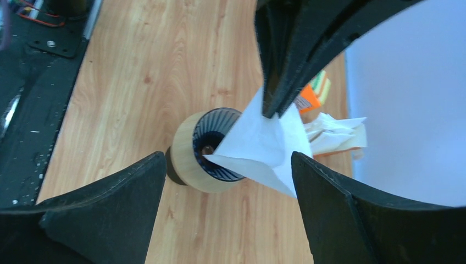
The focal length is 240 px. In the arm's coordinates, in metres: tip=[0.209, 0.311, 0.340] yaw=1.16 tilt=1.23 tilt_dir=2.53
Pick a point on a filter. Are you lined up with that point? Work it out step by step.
Filter: at (264, 149)
Going straight down, the gripper lands at: (140, 188)
Error right in the picture: about 0.045 m
Error up in the picture: about 0.013 m
Picture right, in the arm's axes = (cos(yaw), sin(yaw)) = (cos(1.16), sin(1.16)) = (0.399, 0.917)
Picture up, in the arm's axes = (-sin(yaw), cos(yaw)) = (-0.917, 0.399)
Move = error right * picture right + error up * picture up = 0.045 * (0.399, 0.917) + 0.013 * (-0.917, 0.399) = (0.006, 0.046) m
Goal = tip + move = (0.209, 0.311) + (0.006, 0.046) = (0.215, 0.357) m
Distance to move = sqrt(0.006^2 + 0.046^2) = 0.046 m
Lined up (within 0.02 m)? 0.046 >= 0.02, so no
